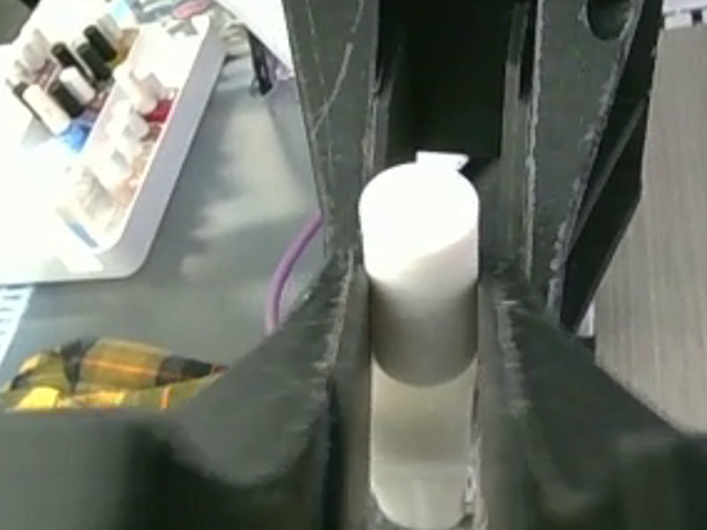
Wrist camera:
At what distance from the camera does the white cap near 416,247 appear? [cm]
Roughly 12.5 centimeters.

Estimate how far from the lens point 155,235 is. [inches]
31.6 inches.

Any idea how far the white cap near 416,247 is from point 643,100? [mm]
That's roughly 85 millimeters.

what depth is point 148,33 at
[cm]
I'd estimate 90.0 centimeters.

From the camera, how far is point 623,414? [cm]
Depth: 8.3 centimeters.

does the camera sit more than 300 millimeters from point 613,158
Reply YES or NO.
NO

